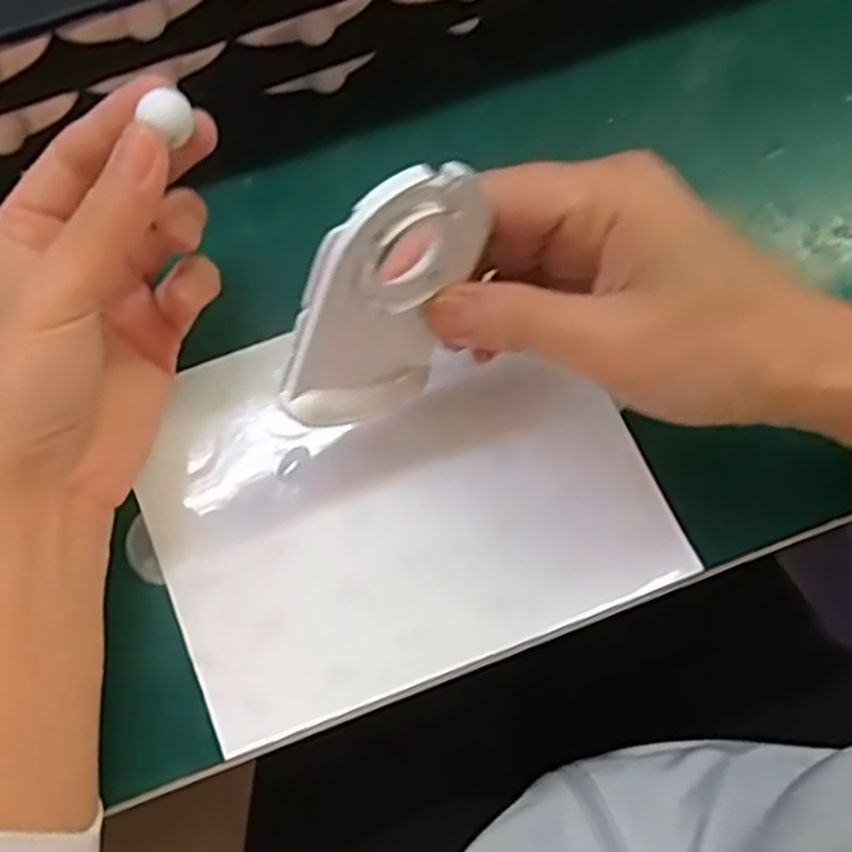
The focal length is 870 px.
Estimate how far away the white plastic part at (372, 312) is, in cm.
25.3
